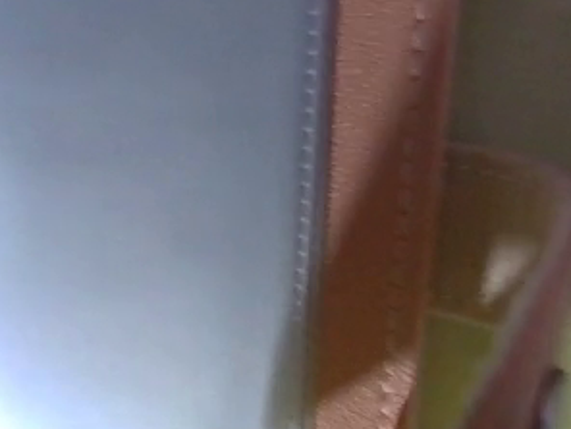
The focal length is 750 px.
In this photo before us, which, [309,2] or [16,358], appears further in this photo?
[16,358]

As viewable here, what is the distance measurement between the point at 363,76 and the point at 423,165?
0.039 feet

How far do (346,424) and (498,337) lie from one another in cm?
2.2

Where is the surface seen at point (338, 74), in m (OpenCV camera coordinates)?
(0.006, -0.015, 0.081)

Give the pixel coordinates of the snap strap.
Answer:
[504, 391]

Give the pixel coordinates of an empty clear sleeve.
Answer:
(89, 122)

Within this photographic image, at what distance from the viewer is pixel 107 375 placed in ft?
0.316

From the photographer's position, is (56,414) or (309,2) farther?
(56,414)

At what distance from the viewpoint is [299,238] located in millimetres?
87

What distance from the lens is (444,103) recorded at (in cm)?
8.1

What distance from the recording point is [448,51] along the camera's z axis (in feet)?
0.262

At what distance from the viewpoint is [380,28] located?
0.079 metres

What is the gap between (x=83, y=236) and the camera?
9.0 cm

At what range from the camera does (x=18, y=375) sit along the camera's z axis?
0.329 ft

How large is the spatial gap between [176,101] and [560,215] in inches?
1.88

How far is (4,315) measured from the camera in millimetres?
98

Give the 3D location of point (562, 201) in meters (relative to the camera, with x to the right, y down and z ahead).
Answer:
(0.033, -0.002, 0.091)

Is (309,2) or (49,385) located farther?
(49,385)
